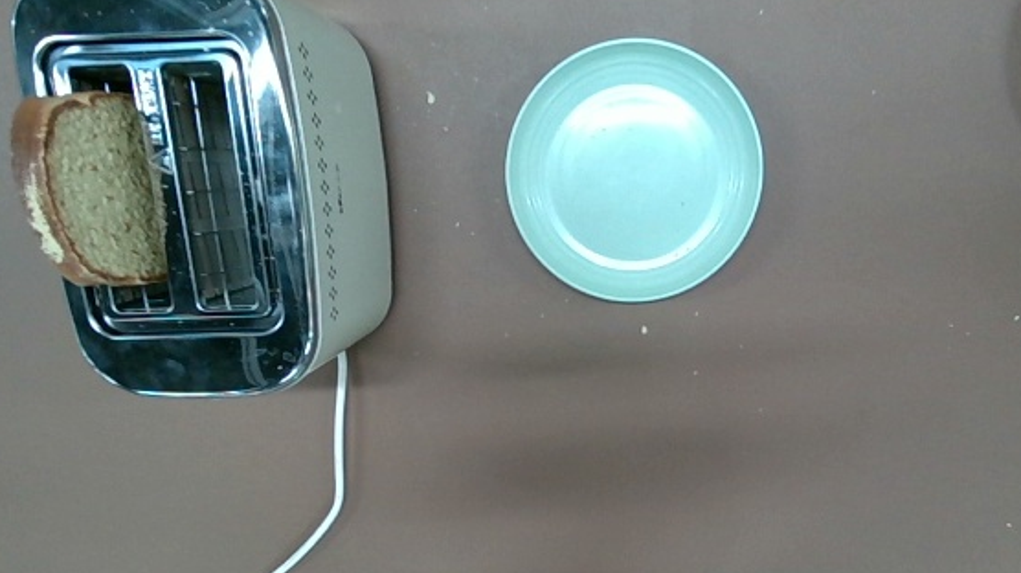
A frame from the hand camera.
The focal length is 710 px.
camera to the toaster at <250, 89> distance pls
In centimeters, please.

It's about 39.2 centimeters away.

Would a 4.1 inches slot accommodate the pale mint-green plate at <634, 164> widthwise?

No

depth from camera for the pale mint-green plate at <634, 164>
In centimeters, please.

The depth is 56.6 centimeters.

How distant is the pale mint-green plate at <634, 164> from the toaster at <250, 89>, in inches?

It's about 11.2 inches.

